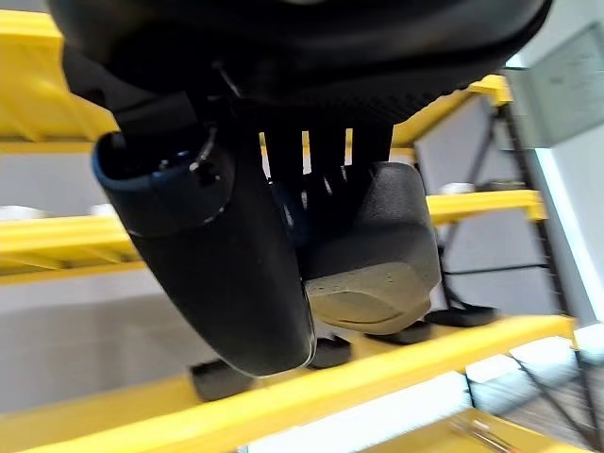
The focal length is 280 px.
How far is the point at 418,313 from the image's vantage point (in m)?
0.124

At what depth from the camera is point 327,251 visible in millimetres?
86

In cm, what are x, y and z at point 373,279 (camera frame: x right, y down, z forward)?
(2.4, 1.5, 9.5)

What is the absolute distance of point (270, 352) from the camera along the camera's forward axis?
8.4 centimetres

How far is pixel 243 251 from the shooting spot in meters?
0.065

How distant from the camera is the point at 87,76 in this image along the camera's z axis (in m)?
0.055

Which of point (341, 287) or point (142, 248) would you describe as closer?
point (142, 248)

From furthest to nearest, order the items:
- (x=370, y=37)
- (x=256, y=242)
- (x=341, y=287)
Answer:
(x=341, y=287), (x=256, y=242), (x=370, y=37)

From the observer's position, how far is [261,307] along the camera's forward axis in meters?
0.074

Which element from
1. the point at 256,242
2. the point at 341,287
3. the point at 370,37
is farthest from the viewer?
the point at 341,287

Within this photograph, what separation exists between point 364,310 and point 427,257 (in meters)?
0.034

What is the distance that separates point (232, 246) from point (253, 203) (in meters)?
0.011

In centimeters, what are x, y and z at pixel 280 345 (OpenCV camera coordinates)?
(-0.6, 3.3, 8.4)

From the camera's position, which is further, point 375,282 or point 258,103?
point 375,282

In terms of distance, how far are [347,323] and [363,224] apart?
0.058m

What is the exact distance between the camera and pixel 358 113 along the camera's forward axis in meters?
0.066

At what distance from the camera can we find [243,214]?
6.2 cm

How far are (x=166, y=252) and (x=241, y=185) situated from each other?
0.022m

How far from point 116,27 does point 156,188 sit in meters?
0.026

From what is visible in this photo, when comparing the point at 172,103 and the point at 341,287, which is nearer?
the point at 172,103

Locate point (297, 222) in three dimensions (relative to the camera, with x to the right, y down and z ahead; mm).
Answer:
(-1, -4, 90)

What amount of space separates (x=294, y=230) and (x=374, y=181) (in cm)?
3.1

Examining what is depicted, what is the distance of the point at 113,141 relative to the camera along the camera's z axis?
6.1 centimetres
